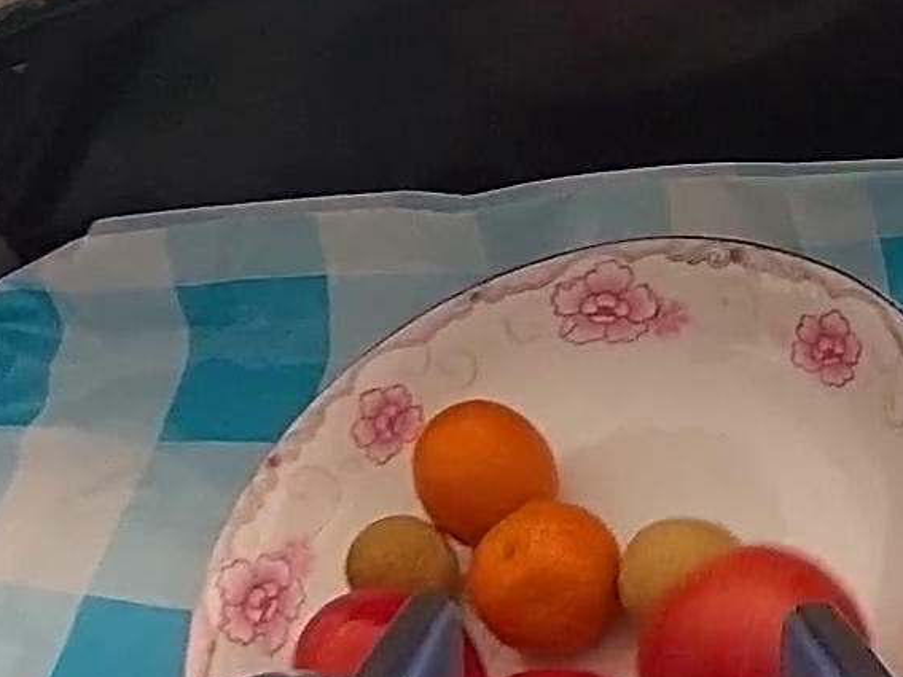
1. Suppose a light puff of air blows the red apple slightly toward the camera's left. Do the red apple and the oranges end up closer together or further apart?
closer together
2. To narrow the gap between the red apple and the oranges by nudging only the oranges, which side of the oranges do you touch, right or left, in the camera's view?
left
